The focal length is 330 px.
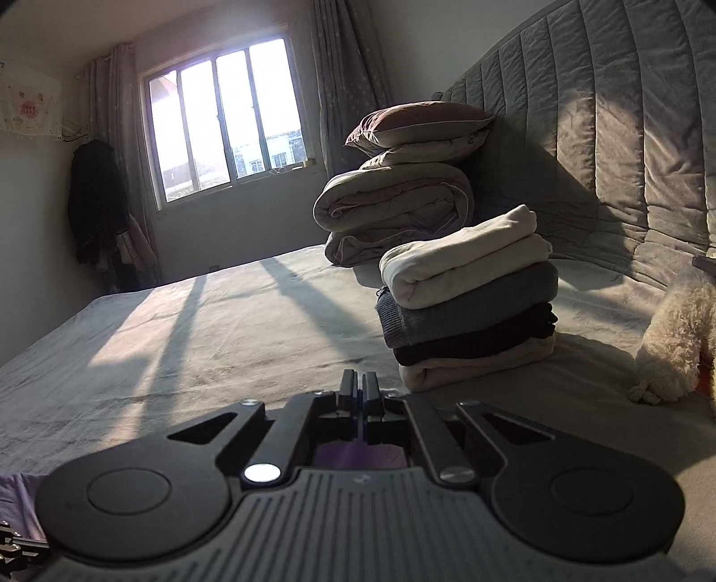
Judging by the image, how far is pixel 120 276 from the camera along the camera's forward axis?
2219mm

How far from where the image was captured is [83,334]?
0.94 metres

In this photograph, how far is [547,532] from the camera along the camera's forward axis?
0.04m

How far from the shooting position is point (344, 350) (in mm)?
487

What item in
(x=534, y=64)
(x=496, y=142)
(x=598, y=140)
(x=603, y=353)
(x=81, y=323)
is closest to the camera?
(x=603, y=353)

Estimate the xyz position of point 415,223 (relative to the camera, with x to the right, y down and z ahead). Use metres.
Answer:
(0.175, -0.233, 1.020)

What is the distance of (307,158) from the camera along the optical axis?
7.895 feet

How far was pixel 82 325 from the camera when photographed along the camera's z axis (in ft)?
3.53

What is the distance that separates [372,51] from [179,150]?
5.871 ft

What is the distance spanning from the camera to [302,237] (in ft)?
8.38

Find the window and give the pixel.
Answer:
(228,117)

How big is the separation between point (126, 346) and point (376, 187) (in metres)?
0.85

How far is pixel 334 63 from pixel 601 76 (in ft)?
7.15

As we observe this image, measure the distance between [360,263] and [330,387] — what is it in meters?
0.63

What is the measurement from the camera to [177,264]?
2.45 m

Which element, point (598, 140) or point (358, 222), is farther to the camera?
point (358, 222)

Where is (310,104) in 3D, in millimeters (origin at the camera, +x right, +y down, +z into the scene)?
(-383, -1502, 2264)

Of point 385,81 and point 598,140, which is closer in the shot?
point 598,140
